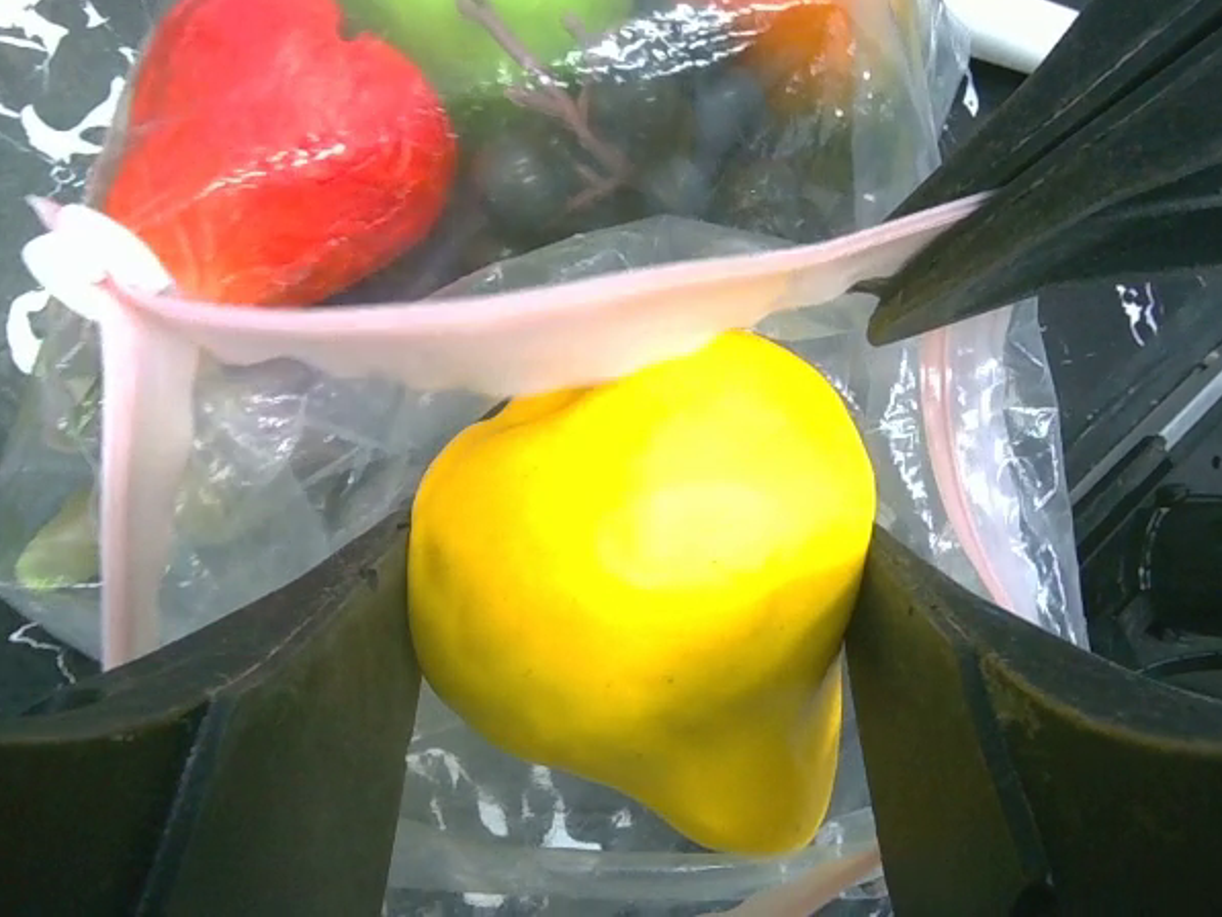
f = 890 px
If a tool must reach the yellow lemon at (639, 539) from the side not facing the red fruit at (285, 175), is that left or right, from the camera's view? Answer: right
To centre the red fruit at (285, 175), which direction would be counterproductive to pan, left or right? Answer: right
